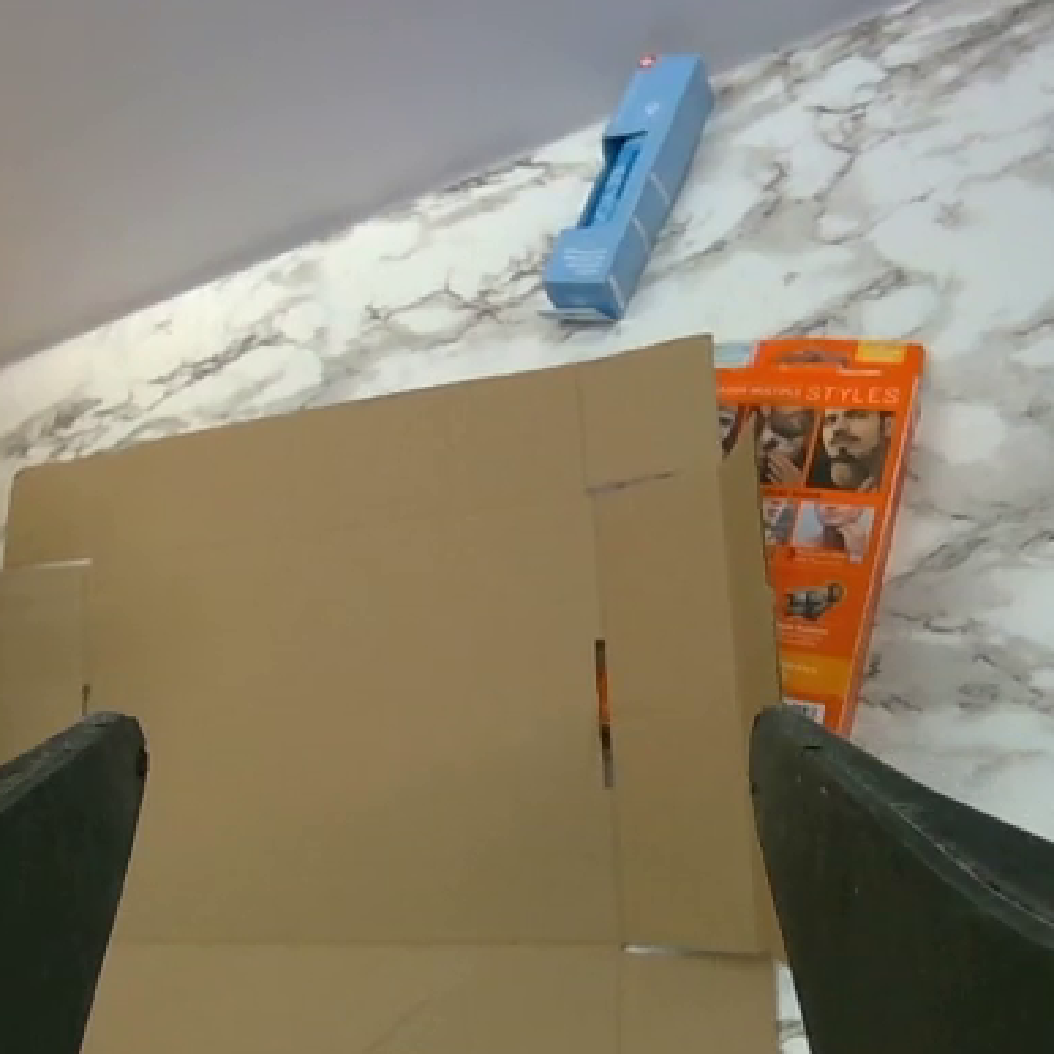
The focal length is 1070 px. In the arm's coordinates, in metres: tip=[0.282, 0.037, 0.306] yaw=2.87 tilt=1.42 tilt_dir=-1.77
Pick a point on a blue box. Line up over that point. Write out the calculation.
Blue box: at (600, 257)
Where the gripper would land: (804, 1026)
Offset right in the image ≈ -0.039 m
Offset up in the image ≈ 0.364 m
Image right, in the arm's axes = (cos(yaw), sin(yaw)) = (cos(2.87), sin(2.87)) = (-0.963, 0.268)
Image up, in the arm's axes = (-sin(yaw), cos(yaw)) = (-0.268, -0.963)
Move = offset right × image right + offset up × image up = -0.039 × (-0.963, 0.268) + 0.364 × (-0.268, -0.963) = (-0.060, -0.361) m
Goal = tip + move = (0.282, 0.037) + (-0.060, -0.361) = (0.222, -0.324) m
Distance to move = √((-0.060)² + (-0.361)²) = 0.366 m
Already lined up (within 0.02 m)? 0.366 ≥ 0.02, so no
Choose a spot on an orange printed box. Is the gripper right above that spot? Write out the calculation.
Orange printed box: at (823, 409)
Where the gripper would land: (804, 1026)
Offset right in the image ≈ 0.050 m
Offset up in the image ≈ 0.240 m
Image right, in the arm's axes = (cos(yaw), sin(yaw)) = (cos(2.87), sin(2.87)) = (-0.963, 0.268)
Image up, in the arm's axes = (-sin(yaw), cos(yaw)) = (-0.268, -0.963)
Move = offset right × image right + offset up × image up = 0.050 × (-0.963, 0.268) + 0.240 × (-0.268, -0.963) = (-0.112, -0.218) m
Goal = tip + move = (0.282, 0.037) + (-0.112, -0.218) = (0.170, -0.181) m
Distance to move = √((-0.112)² + (-0.218)²) = 0.245 m
Lined up (within 0.02 m)? 0.245 ≥ 0.02, so no
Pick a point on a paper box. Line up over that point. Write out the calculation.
Paper box: at (377, 1022)
Where the gripper would land: (804, 1026)
Offset right in the image ≈ -0.174 m
Offset up in the image ≈ 0.013 m
Image right, in the arm's axes = (cos(yaw), sin(yaw)) = (cos(2.87), sin(2.87)) = (-0.963, 0.268)
Image up, in the arm's axes = (-sin(yaw), cos(yaw)) = (-0.268, -0.963)
Move = offset right × image right + offset up × image up = -0.174 × (-0.963, 0.268) + 0.013 × (-0.268, -0.963) = (0.164, -0.059) m
Goal = tip + move = (0.282, 0.037) + (0.164, -0.059) = (0.446, -0.022) m
Distance to move = √(0.164² + (-0.059)²) = 0.174 m
Already lined up (within 0.02 m)? 0.174 ≥ 0.02, so no
